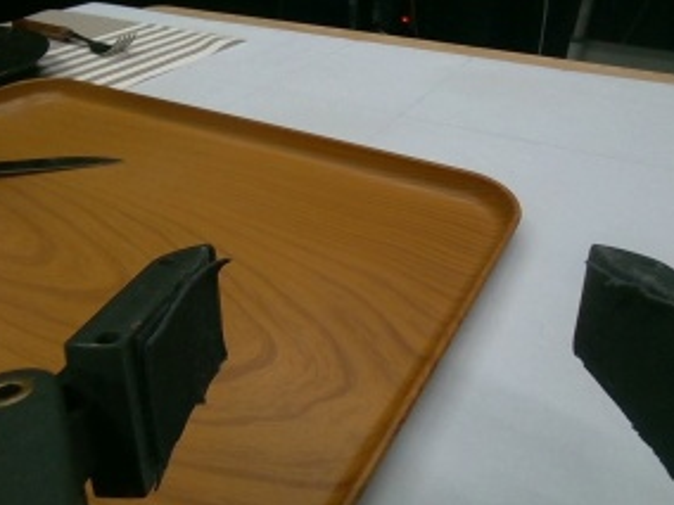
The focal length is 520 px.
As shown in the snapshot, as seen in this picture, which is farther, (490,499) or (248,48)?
(248,48)

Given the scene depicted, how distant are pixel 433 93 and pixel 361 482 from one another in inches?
11.52

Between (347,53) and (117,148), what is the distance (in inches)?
8.61

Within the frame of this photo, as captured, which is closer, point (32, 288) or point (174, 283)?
point (174, 283)

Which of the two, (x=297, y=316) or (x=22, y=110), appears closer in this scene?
(x=297, y=316)

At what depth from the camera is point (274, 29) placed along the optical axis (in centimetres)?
48.9

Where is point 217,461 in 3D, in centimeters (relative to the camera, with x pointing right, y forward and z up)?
(-3.3, 14.4, -5.8)

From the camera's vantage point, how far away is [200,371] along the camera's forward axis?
0.089 metres

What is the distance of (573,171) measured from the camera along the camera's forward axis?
0.890ft

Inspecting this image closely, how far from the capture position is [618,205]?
0.245 m

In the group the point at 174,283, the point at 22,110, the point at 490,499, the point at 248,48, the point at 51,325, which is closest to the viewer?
the point at 174,283

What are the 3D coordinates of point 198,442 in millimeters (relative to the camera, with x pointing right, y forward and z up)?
(-40, 149, -55)

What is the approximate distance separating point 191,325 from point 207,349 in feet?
0.033

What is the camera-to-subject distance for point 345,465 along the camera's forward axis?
0.142 meters

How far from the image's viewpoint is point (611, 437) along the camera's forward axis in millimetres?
147

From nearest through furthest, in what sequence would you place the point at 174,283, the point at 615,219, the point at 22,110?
the point at 174,283 < the point at 615,219 < the point at 22,110

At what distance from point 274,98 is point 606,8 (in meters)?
0.945

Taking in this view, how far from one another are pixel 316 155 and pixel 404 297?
116mm

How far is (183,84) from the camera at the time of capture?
1.246ft

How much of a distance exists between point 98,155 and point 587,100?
31.4 centimetres

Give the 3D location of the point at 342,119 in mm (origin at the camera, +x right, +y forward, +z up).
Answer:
(4, 327, 84)

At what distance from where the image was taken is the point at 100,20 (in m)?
0.513

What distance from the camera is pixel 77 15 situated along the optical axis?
1.737ft
